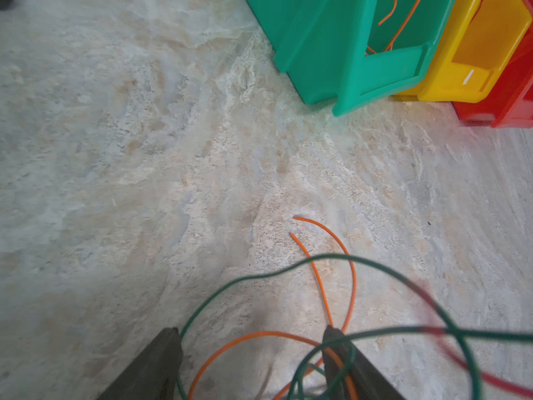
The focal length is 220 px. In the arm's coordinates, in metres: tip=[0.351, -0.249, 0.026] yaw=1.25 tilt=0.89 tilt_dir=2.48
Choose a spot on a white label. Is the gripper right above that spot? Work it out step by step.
White label: at (468, 76)
Spot straight below the gripper: (239, 331)
Offset right in the image ≈ 0.202 m
Offset up in the image ≈ 0.194 m
Image right, in the arm's axes = (cos(yaw), sin(yaw)) = (cos(1.25), sin(1.25)) = (0.315, 0.949)
Image up, in the arm's axes = (-sin(yaw), cos(yaw)) = (-0.949, 0.315)
Move = offset right * image right + offset up * image up = 0.202 * (0.315, 0.949) + 0.194 * (-0.949, 0.315) = (-0.120, 0.253) m
Target = tip + move = (0.351, -0.249) + (-0.120, 0.253) = (0.231, 0.004) m
Distance to move = sqrt((-0.120)^2 + 0.253^2) = 0.280 m
Lined up (within 0.02 m)? 0.280 >= 0.02, so no
